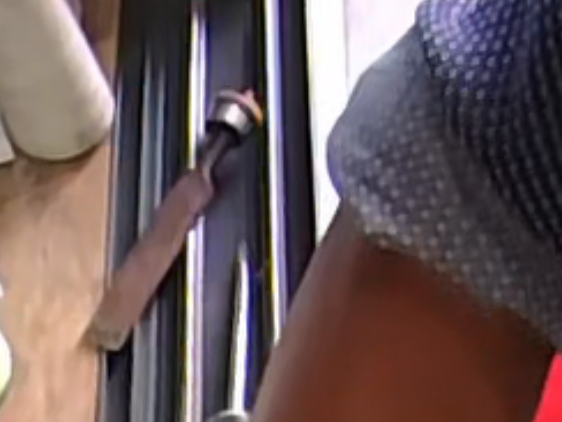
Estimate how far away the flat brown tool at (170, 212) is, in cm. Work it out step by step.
Edges: (251, 91), (92, 348)
True span parallel to the image plane ≈ 12.1 cm
Span in pixels = √((251 − 92)² + (348 − 91)²) = 302 px
Focal length ≈ 1380 px
Distance from the camera = focal length × true span ÷ span in pixels = 1380 × 12.1 ÷ 302 = 55.3 cm
